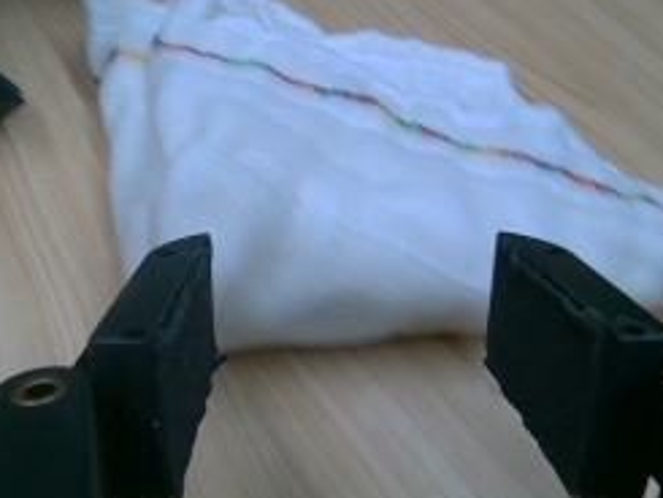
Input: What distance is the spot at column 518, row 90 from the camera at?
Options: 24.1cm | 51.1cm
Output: 24.1cm
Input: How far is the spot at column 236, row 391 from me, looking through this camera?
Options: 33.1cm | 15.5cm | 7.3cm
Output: 15.5cm
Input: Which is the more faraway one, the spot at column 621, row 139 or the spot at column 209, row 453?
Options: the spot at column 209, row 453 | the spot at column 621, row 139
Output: the spot at column 621, row 139
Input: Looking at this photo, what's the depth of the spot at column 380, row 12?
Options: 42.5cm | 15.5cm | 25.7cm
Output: 25.7cm
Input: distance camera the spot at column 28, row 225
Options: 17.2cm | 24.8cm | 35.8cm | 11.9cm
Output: 17.2cm
